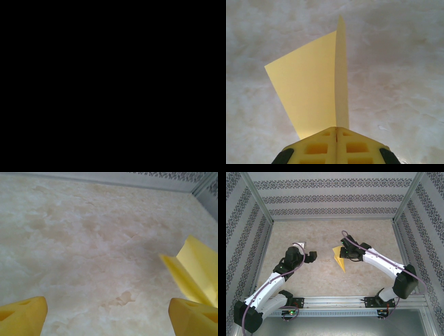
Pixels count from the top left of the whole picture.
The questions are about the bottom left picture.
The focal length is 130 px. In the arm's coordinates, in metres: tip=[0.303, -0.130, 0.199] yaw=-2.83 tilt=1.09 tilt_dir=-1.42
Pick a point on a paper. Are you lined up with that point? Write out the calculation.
Paper: pixel (199, 269)
Where the gripper would land if lowered vertically: (76, 331)
Error right in the image: about 0.177 m
Error up in the image: about 0.084 m
Image right, in the arm's axes = (cos(yaw), sin(yaw)) = (cos(-2.83), sin(-2.83)) = (-0.952, -0.307)
Image up, in the arm's axes = (-sin(yaw), cos(yaw)) = (0.307, -0.952)
Move = error right * image right + error up * image up = 0.177 * (-0.952, -0.307) + 0.084 * (0.307, -0.952) = (-0.143, -0.134) m
New position = tip + move = (0.303, -0.130) + (-0.143, -0.134) = (0.160, -0.264) m
Distance to move = sqrt((-0.143)^2 + (-0.134)^2) = 0.196 m
Lined up (within 0.02 m)? 0.196 >= 0.02, so no
